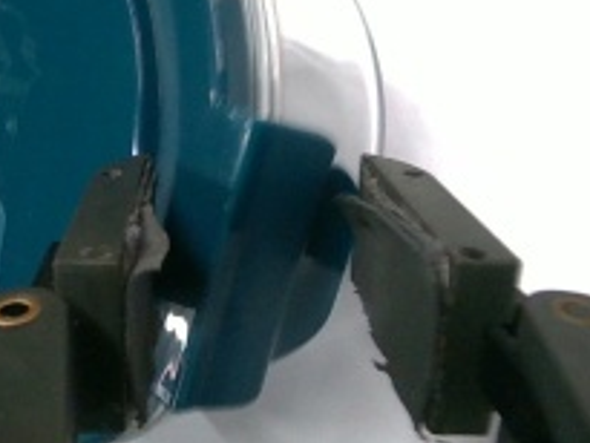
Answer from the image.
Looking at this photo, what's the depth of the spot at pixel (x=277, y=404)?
17.7 centimeters

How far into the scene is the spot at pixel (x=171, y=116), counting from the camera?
9.3 centimeters

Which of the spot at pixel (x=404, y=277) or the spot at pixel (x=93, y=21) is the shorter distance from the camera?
the spot at pixel (x=404, y=277)

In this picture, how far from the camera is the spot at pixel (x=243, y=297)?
9.2 centimeters

